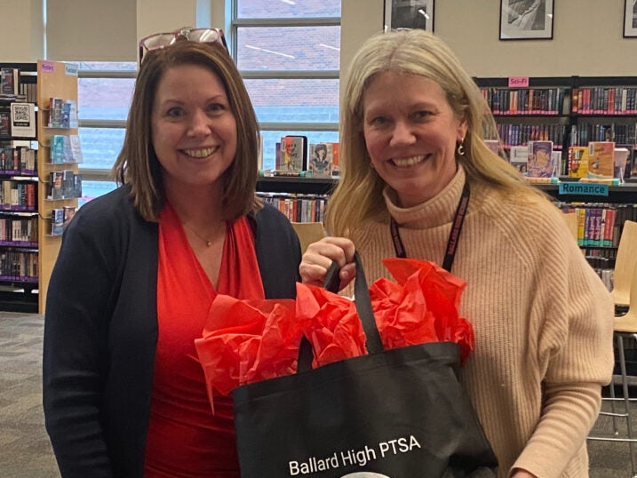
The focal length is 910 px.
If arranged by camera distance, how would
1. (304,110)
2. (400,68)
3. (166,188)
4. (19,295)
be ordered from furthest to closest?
1. (304,110)
2. (19,295)
3. (166,188)
4. (400,68)

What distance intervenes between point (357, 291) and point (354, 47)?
895cm

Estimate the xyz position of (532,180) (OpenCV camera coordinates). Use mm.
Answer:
(1293, -350, 5572)

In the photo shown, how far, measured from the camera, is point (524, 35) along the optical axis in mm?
9326

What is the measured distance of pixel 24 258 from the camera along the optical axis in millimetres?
8496

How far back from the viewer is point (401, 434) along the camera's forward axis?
1096 mm

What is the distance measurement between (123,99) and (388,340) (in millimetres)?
9726

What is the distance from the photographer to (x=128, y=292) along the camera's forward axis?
1399 millimetres

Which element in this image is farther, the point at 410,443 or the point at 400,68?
the point at 400,68

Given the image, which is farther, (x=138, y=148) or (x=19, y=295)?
(x=19, y=295)

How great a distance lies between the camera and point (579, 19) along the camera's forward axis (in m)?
9.23

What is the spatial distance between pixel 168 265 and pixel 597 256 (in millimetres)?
4593

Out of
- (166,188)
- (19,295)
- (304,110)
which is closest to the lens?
(166,188)

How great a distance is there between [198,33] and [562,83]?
26.2ft

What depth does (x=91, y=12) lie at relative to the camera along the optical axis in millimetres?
10380

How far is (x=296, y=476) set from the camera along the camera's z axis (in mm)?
1087

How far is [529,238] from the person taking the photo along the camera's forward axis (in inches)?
50.9

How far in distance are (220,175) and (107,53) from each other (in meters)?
9.29

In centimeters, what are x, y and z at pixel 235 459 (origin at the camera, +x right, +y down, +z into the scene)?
(-13, 35, 145)

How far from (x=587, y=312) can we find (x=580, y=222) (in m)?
4.39

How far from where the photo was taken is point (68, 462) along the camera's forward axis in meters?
1.37

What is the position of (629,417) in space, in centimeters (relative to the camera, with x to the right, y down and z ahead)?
(146, 84, 429)

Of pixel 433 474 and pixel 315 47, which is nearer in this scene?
pixel 433 474
